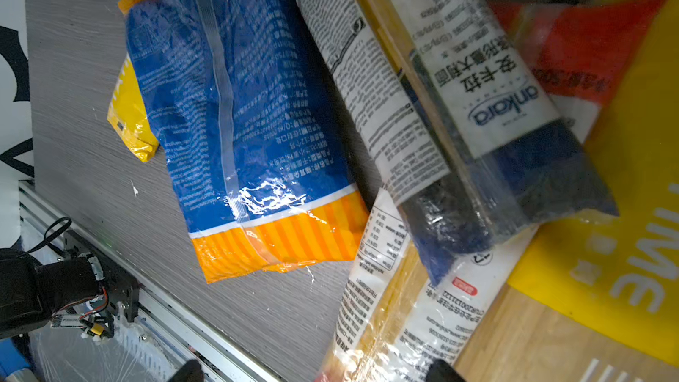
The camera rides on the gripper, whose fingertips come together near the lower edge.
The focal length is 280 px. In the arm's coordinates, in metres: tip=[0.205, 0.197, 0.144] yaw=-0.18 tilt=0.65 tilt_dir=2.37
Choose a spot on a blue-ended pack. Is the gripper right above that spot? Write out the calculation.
Blue-ended pack: pixel (500, 130)
Where the gripper would land: (393, 282)
Error right in the picture ≈ 0.048 m
Error up in the picture ≈ 0.078 m
Picture right, in the arm's axes = (cos(yaw), sin(yaw)) = (cos(-0.18), sin(-0.18)) = (0.984, -0.179)
Picture up, in the arm's axes = (-sin(yaw), cos(yaw)) = (0.179, 0.984)
Move = error right × picture right + error up × picture up = 0.048 × (0.984, -0.179) + 0.078 × (0.179, 0.984) = (0.061, 0.068) m
Goal = tip + move = (0.205, 0.197) + (0.061, 0.068) = (0.266, 0.265) m
Length of the move = √(0.061² + 0.068²) = 0.091 m
Lined up (within 0.02 m)? 0.091 ≥ 0.02, so no
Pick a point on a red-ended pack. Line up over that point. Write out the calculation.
Red-ended pack: pixel (390, 328)
Where the gripper would land: (393, 282)
Error right in the picture ≈ 0.000 m
Error up in the picture ≈ -0.023 m
Picture right, in the arm's axes = (cos(yaw), sin(yaw)) = (cos(-0.18), sin(-0.18)) = (0.984, -0.179)
Picture up, in the arm's axes = (-sin(yaw), cos(yaw)) = (0.179, 0.984)
Move = error right × picture right + error up × picture up = 0.000 × (0.984, -0.179) + (-0.023) × (0.179, 0.984) = (-0.004, -0.023) m
Goal = tip + move = (0.205, 0.197) + (-0.004, -0.023) = (0.201, 0.174) m
Length of the move = √((-0.004)² + (-0.023)²) = 0.023 m
Already lined up (within 0.02 m)? 0.023 ≥ 0.02, so no
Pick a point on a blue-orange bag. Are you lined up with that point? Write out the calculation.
Blue-orange bag: pixel (245, 130)
Where the gripper would land: (393, 282)
Error right in the picture ≈ -0.103 m
Error up in the picture ≈ 0.089 m
Picture right, in the arm's axes = (cos(yaw), sin(yaw)) = (cos(-0.18), sin(-0.18)) = (0.984, -0.179)
Picture up, in the arm's axes = (-sin(yaw), cos(yaw)) = (0.179, 0.984)
Move = error right × picture right + error up × picture up = -0.103 × (0.984, -0.179) + 0.089 × (0.179, 0.984) = (-0.085, 0.106) m
Goal = tip + move = (0.205, 0.197) + (-0.085, 0.106) = (0.120, 0.303) m
Length of the move = √((-0.085)² + 0.106²) = 0.136 m
Lined up (within 0.02 m)? 0.136 ≥ 0.02, so no
